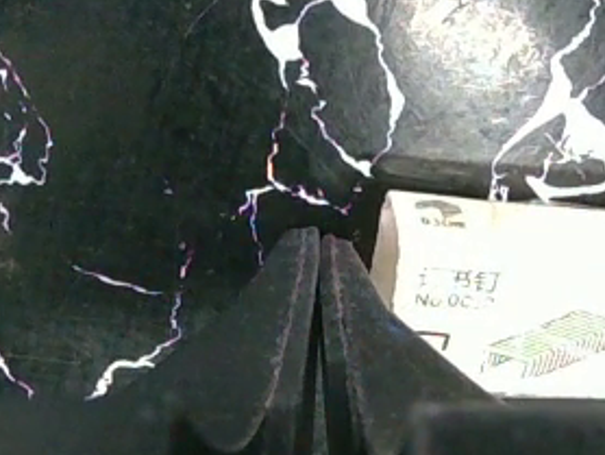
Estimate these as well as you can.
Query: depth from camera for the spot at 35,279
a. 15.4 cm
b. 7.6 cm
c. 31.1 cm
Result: a
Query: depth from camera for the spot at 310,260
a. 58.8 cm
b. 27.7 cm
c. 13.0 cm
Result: c
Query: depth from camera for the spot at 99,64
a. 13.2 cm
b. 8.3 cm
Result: a
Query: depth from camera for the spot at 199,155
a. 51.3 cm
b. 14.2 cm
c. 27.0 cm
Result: b
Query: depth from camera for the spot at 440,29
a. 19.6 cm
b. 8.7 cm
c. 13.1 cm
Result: c
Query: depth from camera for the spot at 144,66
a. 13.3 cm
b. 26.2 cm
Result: a
